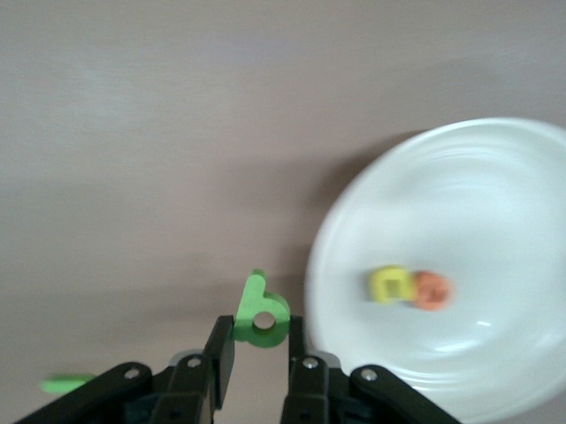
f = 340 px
**In this picture, how far from the camera is pixel (458, 130)? No need to be exact.**
7 inches

**camera to the beige plate @ (495, 203) distance pls
No need to be exact.**
9 inches

**Give an estimate of the distance between pixel (506, 328) and the beige plate @ (495, 203). No need to be exact.**
4 inches

**Let me know the depth of pixel (49, 238). No need to be exact.**
8 inches

**Report the point-to-point distance between pixel (511, 401) and pixel (467, 79). No need to be exact.**
8 inches

